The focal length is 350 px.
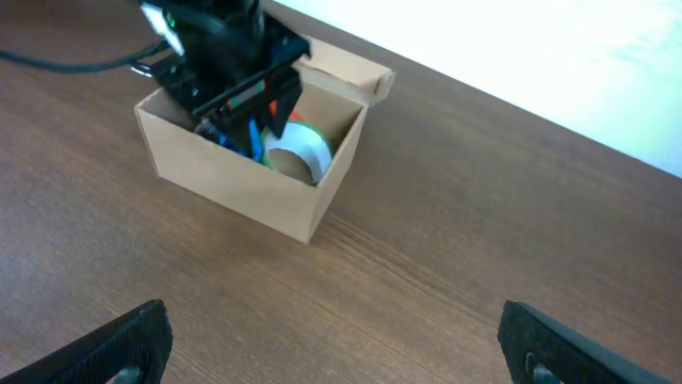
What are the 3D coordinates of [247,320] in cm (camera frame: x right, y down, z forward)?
(-8.5, 12.2, 32.3)

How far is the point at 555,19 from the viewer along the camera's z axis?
1.666 ft

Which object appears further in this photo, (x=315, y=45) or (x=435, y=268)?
(x=315, y=45)

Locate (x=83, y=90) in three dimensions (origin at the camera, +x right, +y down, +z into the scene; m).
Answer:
(-0.343, -0.136, 0.462)

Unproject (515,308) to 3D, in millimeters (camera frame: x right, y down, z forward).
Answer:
(45, 30, 88)

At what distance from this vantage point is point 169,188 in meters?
0.39

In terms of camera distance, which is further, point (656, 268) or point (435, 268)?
point (656, 268)

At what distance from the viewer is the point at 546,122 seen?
599mm

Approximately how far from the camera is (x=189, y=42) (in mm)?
216

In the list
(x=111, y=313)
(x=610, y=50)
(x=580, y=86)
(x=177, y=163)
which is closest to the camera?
(x=111, y=313)

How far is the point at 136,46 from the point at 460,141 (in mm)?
524

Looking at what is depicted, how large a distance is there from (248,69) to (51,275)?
273 millimetres

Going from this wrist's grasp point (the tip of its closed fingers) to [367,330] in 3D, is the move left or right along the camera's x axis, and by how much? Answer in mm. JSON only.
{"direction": "right", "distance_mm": 29}

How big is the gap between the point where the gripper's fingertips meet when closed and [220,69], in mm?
195

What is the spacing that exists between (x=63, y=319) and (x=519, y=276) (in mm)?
463

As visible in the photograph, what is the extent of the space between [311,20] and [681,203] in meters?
0.69

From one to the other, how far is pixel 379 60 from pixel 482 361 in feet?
1.64

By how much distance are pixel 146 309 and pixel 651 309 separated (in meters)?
0.54

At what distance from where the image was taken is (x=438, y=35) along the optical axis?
600 mm

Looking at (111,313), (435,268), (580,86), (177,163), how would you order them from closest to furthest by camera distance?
1. (111,313)
2. (177,163)
3. (435,268)
4. (580,86)

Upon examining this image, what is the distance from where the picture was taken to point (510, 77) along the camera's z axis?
23.21 inches

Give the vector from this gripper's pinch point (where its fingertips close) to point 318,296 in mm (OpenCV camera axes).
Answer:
(-20, 71, 254)

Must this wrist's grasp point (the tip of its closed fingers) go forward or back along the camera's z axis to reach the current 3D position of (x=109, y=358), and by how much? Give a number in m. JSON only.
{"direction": "back", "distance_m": 0.025}

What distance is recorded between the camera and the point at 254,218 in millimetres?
386

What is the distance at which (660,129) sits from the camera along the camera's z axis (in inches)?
21.30

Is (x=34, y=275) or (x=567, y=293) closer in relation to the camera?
(x=34, y=275)

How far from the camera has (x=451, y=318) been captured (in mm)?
358
